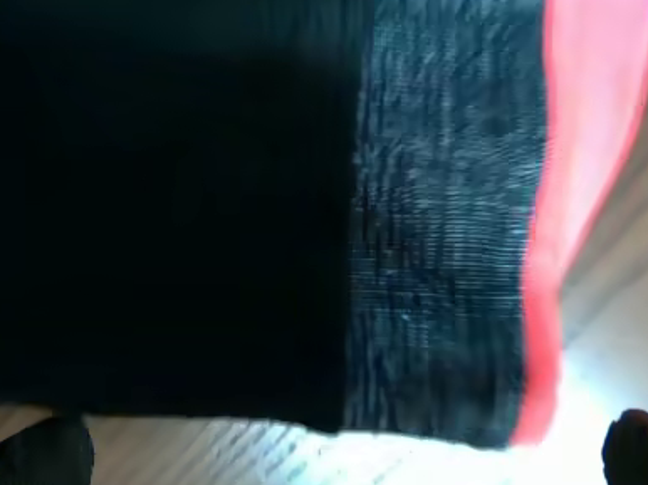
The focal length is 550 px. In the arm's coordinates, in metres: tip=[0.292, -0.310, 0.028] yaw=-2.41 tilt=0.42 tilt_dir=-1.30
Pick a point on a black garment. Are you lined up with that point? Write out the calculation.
Black garment: pixel (130, 213)
Going straight down, the gripper lands at: (323, 385)
Gap right in the image: about -0.041 m
Gap up in the image: about 0.038 m
Image right, in the arm's axes = (cos(yaw), sin(yaw)) = (cos(-2.41), sin(-2.41)) = (-0.744, -0.668)
Image up, in the arm's axes = (-sin(yaw), cos(yaw)) = (0.668, -0.744)
Move = gap right * image right + gap up * image up = -0.041 * (-0.744, -0.668) + 0.038 * (0.668, -0.744) = (0.056, -0.001) m
Target = tip + move = (0.292, -0.310) + (0.056, -0.001) = (0.348, -0.311) m
Distance to move = sqrt(0.056^2 + (-0.001)^2) = 0.056 m
Lined up (within 0.02 m)? 0.056 >= 0.02, so no
